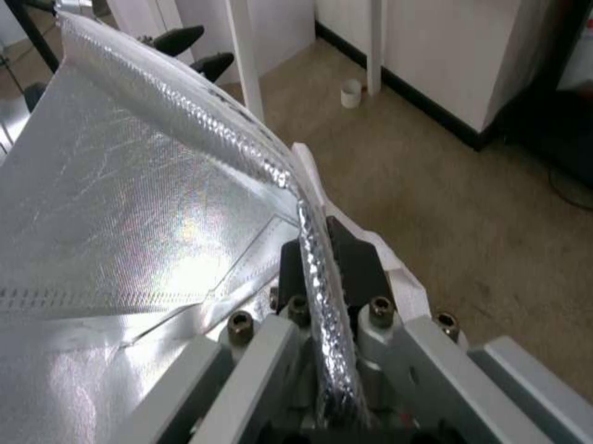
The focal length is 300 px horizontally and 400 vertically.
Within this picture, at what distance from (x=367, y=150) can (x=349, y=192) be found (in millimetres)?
165

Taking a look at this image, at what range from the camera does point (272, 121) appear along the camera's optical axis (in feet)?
4.119

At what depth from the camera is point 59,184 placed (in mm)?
156

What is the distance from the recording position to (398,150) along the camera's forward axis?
1.069m

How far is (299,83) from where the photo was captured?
4.445ft

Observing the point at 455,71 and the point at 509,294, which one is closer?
the point at 509,294

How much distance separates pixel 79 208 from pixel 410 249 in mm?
844

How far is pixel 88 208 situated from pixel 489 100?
41.86 inches

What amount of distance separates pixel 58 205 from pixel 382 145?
1050 mm

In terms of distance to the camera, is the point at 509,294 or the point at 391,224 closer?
the point at 509,294

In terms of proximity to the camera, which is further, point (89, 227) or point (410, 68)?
point (410, 68)

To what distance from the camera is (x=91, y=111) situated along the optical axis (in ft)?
0.483

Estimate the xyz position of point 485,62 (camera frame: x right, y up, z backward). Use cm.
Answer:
(55.3, 35.6, -87.2)

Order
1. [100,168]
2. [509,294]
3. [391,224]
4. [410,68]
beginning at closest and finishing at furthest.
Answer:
[100,168], [509,294], [391,224], [410,68]

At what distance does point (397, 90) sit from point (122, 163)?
48.46 inches

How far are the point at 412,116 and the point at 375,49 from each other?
0.236 metres

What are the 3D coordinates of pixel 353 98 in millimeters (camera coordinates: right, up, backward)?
(225, 376, -1197)

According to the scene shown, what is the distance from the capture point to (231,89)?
1.404 m

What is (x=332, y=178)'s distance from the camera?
105.6 centimetres

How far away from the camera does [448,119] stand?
1.063 m

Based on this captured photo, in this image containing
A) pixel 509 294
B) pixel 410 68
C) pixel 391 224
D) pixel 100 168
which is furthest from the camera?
pixel 410 68

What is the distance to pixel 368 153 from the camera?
108.3cm

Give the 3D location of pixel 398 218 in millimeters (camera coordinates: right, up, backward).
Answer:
(315, 12, -933)
